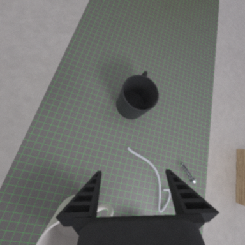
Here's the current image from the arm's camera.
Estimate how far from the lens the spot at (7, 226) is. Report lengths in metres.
About 0.249 m from the camera.
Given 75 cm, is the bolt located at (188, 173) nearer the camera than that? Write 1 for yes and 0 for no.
1
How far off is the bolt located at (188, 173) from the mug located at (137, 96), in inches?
My estimate is 10.6 in.
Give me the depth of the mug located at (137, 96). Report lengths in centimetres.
Depth: 36.2 cm.
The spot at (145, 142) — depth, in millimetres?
Somewhere near 343 mm.
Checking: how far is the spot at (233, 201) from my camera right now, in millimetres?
1233 mm or so.
